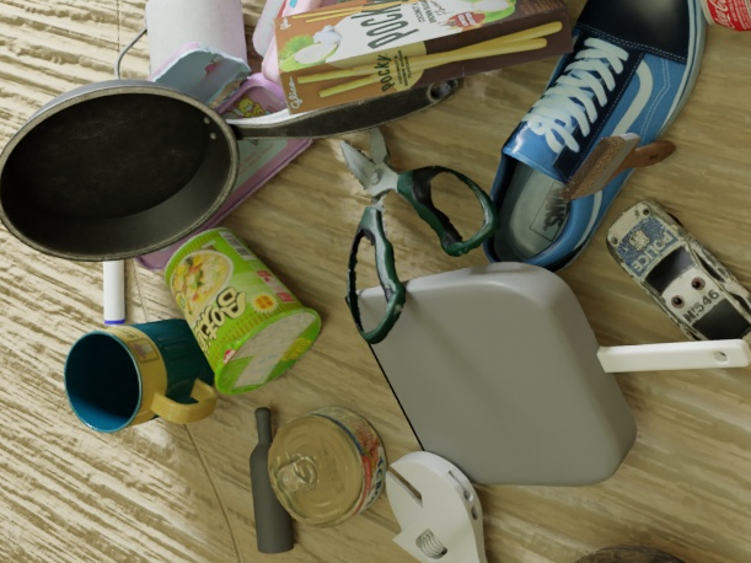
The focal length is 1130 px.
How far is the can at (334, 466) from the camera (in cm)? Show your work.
Opposite edges: (267, 463), (387, 463)
Actual span across the line of sight ≈ 9.4 cm
Span in pixels = 387 - 267 = 120 px
Distance from the camera = focal length × actual span / span in pixels = 1130 × 9.4 / 120 = 88.5 cm
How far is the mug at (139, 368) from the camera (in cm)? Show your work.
Opposite edges: (63, 375), (213, 375)
Actual span across the line of sight ≈ 12.5 cm
Span in pixels = 213 - 63 = 150 px
Distance from the camera = focal length × actual span / span in pixels = 1130 × 12.5 / 150 = 94.2 cm
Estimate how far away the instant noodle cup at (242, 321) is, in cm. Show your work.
Opposite edges: (171, 256), (287, 371)
Actual span across the line of sight ≈ 13.1 cm
Span in pixels = √((287 - 171)² + (371 - 256)²) = 163 px
Distance from the camera = focal length × actual span / span in pixels = 1130 × 13.1 / 163 = 90.8 cm
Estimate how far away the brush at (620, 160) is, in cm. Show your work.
Opposite edges: (560, 195), (670, 142)
Actual span across the line of sight ≈ 7.6 cm
Span in pixels = √((670 - 560)² + (195 - 142)²) = 122 px
Distance from the camera = focal length × actual span / span in pixels = 1130 × 7.6 / 122 = 70.4 cm
